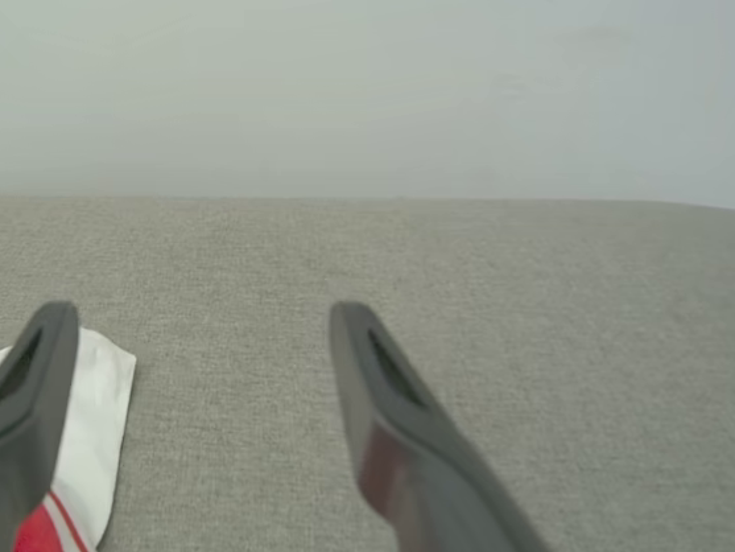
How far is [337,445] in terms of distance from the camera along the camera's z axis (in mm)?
264

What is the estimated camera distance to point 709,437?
30.3cm

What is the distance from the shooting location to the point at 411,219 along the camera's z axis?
43.6cm

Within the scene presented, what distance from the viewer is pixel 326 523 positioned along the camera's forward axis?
0.235 meters

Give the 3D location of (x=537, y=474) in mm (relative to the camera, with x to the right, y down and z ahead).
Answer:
(63, 76, 270)

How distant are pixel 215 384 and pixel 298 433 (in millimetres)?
44

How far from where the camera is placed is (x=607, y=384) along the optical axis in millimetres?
318

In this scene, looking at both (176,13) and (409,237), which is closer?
(409,237)

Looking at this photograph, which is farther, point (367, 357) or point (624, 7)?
point (624, 7)

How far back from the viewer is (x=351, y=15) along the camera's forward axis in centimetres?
54.0

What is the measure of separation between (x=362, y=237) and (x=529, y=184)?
28.9 centimetres

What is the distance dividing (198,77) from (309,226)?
222 mm

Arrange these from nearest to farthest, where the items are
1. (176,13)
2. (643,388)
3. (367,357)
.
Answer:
1. (367,357)
2. (643,388)
3. (176,13)

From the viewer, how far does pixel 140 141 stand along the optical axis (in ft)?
1.882

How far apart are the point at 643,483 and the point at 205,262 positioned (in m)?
0.230

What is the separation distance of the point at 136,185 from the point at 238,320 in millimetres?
335

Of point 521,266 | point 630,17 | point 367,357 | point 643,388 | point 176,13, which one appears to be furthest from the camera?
point 630,17

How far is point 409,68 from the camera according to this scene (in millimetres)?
571

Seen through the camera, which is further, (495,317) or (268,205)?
(268,205)

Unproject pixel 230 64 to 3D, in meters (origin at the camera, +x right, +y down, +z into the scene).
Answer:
(-0.116, -0.183, 0.546)

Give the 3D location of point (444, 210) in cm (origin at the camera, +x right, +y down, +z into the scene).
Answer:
(4.8, -4.4, 45.8)

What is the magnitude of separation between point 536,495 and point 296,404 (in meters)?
0.097

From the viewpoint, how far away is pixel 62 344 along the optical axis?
89 mm
